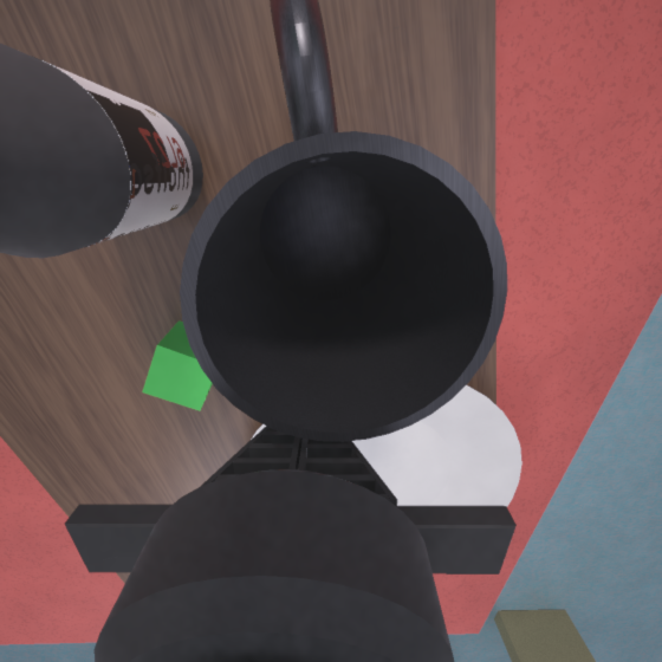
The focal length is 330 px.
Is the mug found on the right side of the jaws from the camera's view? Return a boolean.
true
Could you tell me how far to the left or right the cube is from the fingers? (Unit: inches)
2.5 inches to the left
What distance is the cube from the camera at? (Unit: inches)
about 6.2 inches
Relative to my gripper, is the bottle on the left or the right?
left
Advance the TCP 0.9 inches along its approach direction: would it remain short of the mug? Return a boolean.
true
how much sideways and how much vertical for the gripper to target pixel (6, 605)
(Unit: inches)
10.2 inches to the left and 9.5 inches down
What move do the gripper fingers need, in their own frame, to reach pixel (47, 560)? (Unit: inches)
8.2 inches to the left, 7.3 inches down and 1.8 inches forward
